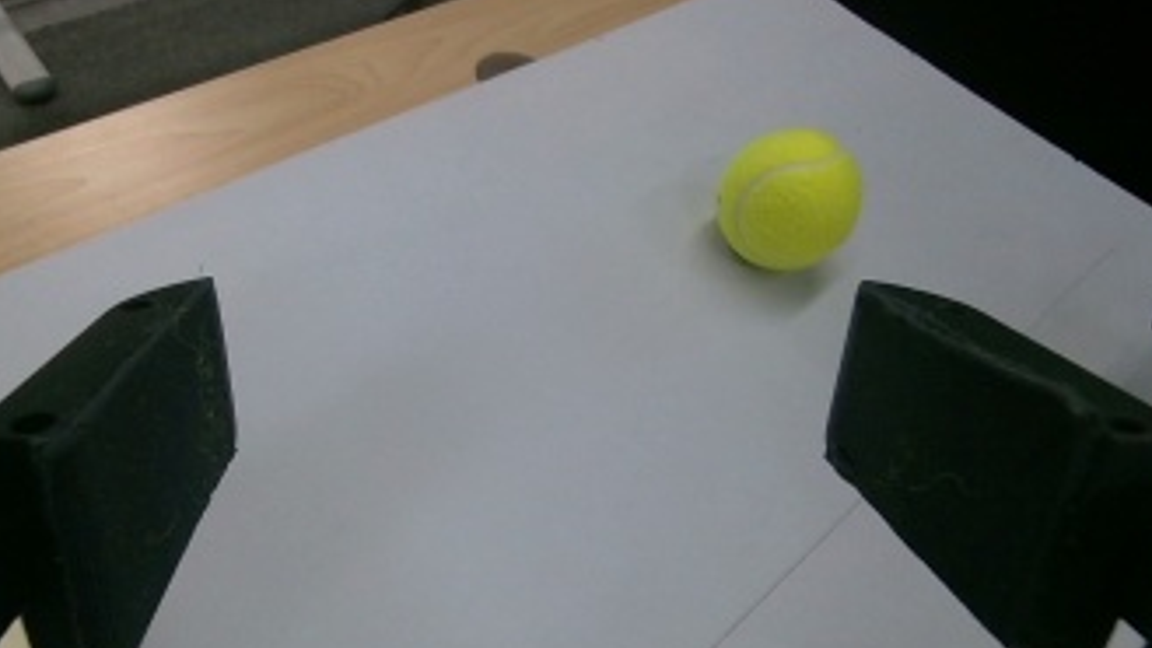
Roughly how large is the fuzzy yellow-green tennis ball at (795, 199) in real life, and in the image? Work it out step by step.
Real size ~ 6.2 cm
Endpoints: (719, 199), (859, 199)
Size in the image = 859 - 719 = 140 px
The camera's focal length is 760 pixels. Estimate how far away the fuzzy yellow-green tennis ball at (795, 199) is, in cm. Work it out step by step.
Depth = focal length * real size / size in the image = 760 * 6.2 / 140 = 33.7 cm
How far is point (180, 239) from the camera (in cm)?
34.9
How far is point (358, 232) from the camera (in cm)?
36.3
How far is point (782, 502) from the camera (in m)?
0.314
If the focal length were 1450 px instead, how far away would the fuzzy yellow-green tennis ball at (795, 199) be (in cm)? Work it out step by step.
Depth = focal length * real size / size in the image = 1450 * 6.2 / 140 = 64.2 cm
